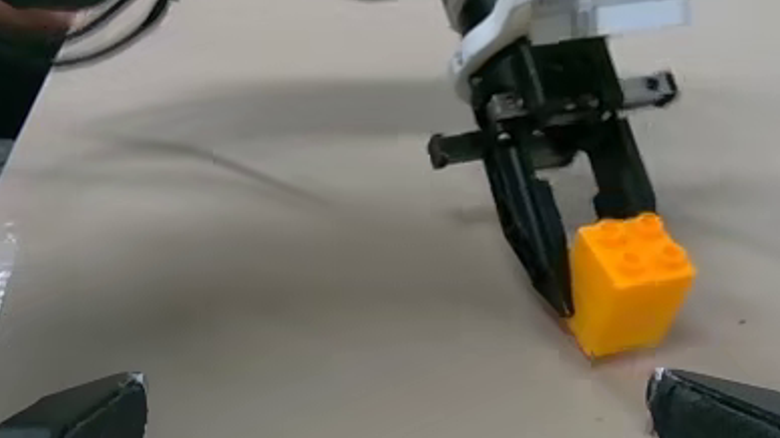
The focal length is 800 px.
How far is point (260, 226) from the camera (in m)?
0.354
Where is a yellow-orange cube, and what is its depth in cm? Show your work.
Pixel: (630, 274)
Edge pixels: (632, 220), (632, 348)
Apparent size = 348 - 220 = 128 px
Actual size ~ 4.6 cm
Depth = focal length * actual size / apparent size = 800 * 4.6 / 128 = 28.7 cm
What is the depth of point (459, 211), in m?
0.359
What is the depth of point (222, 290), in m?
0.323
